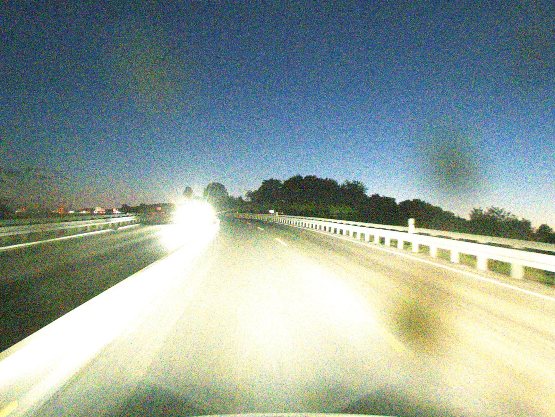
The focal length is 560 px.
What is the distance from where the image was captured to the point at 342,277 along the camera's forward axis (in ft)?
42.1

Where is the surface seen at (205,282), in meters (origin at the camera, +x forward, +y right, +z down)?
(11.55, -1.48, 1.45)

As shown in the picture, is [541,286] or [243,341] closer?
[243,341]

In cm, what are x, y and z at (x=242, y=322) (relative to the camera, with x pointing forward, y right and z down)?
(752, -47, 145)

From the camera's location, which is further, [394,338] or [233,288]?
[233,288]

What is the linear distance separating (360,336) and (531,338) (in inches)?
81.1

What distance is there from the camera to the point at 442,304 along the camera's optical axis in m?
9.37

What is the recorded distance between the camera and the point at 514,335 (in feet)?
22.9

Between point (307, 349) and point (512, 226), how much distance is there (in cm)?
7575

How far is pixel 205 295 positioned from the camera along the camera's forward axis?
971 cm

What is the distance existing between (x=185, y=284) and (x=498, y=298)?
583 cm

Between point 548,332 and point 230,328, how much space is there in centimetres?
410

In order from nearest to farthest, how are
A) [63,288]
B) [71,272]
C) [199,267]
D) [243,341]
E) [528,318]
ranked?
[243,341] < [528,318] < [63,288] < [71,272] < [199,267]

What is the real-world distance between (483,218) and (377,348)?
74533 millimetres

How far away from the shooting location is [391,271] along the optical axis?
1415 centimetres

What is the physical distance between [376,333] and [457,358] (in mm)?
1290

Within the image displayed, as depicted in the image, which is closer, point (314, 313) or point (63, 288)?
point (314, 313)

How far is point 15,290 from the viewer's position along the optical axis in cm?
1022

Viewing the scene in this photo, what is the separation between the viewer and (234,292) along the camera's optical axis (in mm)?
10100

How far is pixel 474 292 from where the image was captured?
35.2ft

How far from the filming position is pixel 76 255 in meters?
17.2

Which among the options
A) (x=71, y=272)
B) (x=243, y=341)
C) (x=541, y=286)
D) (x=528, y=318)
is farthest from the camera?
(x=71, y=272)

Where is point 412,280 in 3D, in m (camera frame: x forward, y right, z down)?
(12.39, 2.98, 1.50)
